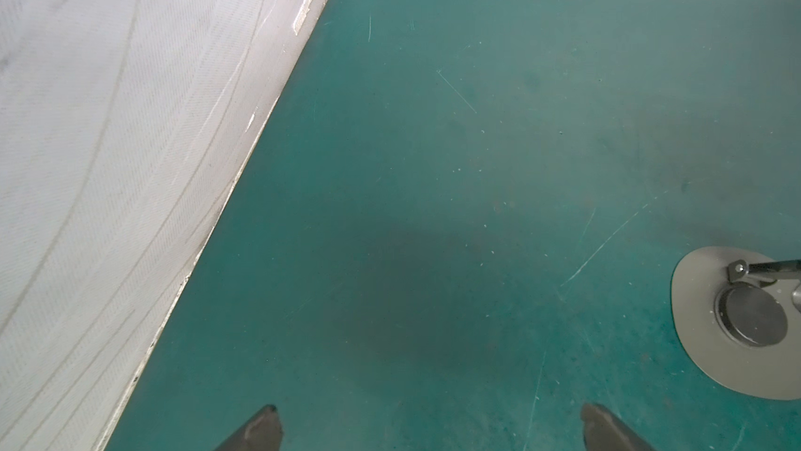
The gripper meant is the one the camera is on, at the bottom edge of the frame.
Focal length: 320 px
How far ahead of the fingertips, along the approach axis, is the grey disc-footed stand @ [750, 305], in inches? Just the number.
3.5
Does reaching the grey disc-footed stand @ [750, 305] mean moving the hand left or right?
right
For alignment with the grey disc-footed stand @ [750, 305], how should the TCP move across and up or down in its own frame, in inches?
right 7.5 / down 0.9
